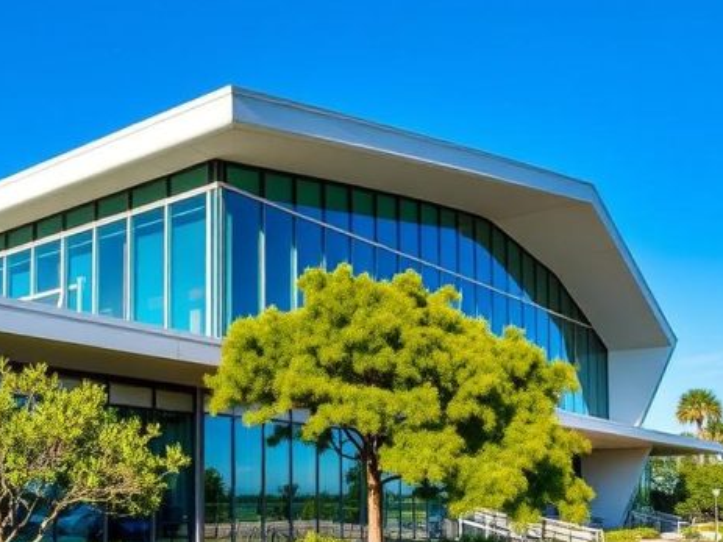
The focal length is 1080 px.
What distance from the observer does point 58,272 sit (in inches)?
1141

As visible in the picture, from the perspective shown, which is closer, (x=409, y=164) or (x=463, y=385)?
(x=463, y=385)

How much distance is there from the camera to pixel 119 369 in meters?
24.2

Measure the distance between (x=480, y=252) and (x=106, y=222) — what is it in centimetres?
1553

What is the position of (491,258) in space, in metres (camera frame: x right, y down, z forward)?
(4.60, -0.43, 40.09)

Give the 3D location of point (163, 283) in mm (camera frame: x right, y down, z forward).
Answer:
(-4987, 299, 26801)

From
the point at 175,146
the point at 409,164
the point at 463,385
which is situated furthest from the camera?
the point at 409,164

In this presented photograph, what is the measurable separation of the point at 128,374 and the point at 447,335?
7.74 m

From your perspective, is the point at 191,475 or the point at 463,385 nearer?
the point at 463,385

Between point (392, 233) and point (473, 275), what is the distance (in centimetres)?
586

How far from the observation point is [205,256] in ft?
86.9

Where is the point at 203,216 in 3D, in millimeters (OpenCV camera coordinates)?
(-3910, -1365, 26565)

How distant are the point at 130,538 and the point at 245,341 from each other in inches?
244

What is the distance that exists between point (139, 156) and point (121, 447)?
1153 centimetres

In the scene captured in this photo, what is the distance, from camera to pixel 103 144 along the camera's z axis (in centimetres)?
2625

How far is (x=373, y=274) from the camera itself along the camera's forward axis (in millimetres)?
31841

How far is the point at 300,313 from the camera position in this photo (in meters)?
21.9

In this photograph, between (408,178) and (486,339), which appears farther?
(408,178)

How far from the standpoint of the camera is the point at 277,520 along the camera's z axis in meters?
28.3

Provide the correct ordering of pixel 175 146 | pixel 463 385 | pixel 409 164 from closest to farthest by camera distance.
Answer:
pixel 463 385
pixel 175 146
pixel 409 164

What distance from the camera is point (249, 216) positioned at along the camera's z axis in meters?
27.5

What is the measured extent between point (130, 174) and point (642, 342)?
3669cm

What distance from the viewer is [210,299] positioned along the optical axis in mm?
26117
